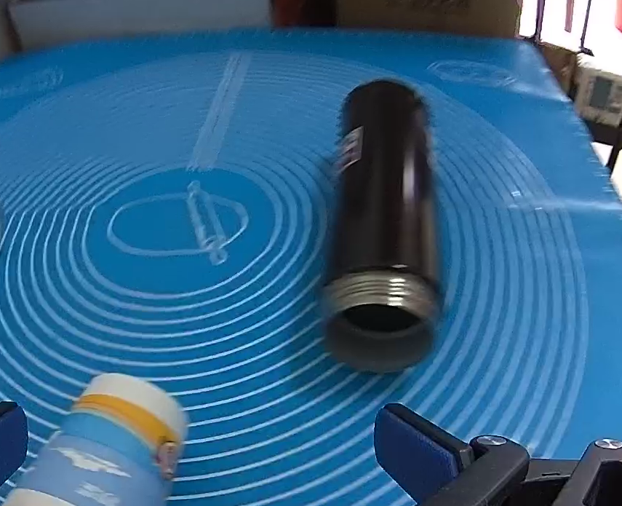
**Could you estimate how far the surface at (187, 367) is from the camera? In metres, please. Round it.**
~0.28 m.

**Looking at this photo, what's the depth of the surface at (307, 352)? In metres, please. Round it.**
~0.29 m.

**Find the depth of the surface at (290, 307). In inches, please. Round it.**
~12 in.

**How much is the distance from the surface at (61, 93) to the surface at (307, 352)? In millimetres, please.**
~416 mm.

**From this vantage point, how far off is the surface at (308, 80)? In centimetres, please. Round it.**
~51 cm.

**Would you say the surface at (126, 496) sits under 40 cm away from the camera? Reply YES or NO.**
YES.

